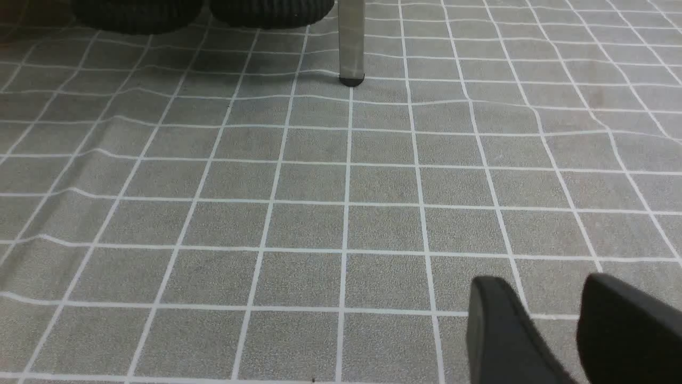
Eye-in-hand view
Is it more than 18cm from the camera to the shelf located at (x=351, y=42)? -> yes
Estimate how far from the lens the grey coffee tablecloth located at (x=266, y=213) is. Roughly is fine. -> 30cm or so.
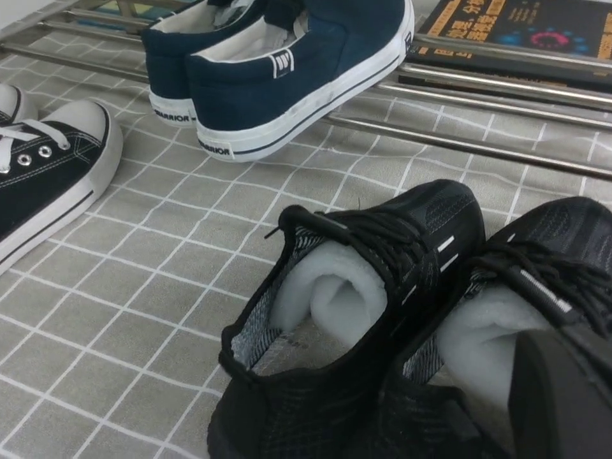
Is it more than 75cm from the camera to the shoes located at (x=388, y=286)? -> no
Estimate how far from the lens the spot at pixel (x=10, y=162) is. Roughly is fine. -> 47cm or so.
